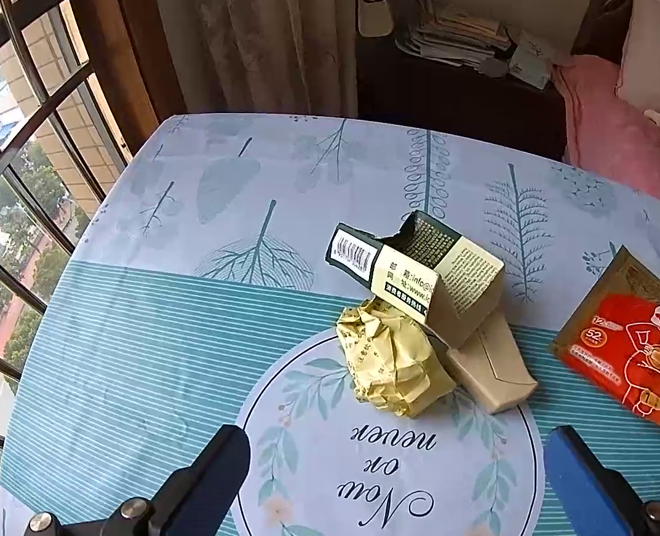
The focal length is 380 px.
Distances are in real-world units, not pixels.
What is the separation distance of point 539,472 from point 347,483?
126 mm

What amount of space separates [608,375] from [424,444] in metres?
0.143

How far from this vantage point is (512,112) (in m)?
0.808

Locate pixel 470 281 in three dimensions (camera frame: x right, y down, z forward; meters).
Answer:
(0.086, 0.007, 0.221)

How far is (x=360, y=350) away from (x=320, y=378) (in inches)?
1.77

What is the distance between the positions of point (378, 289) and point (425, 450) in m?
0.104

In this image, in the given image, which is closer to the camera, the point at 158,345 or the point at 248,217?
the point at 158,345

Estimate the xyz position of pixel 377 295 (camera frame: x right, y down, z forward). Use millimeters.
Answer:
(30, 17, 234)

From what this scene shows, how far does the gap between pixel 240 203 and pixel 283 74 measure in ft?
1.728

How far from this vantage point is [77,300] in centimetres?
29.6

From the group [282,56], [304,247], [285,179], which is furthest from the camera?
[282,56]

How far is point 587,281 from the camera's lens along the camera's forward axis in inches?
10.43

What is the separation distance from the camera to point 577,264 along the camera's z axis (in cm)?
27.5

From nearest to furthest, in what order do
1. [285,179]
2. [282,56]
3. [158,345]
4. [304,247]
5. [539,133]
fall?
[158,345] → [304,247] → [285,179] → [282,56] → [539,133]

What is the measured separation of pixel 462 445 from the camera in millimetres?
207

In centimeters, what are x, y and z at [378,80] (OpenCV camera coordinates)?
(10.5, -48.6, 88.7)

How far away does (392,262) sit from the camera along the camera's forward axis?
0.207 meters

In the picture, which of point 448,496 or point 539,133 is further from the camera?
point 539,133

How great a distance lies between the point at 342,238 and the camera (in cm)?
24.2

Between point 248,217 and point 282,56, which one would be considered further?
point 282,56

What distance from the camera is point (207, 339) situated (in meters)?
0.263

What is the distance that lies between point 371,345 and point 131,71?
2.089 ft

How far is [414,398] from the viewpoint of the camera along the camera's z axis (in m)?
0.193
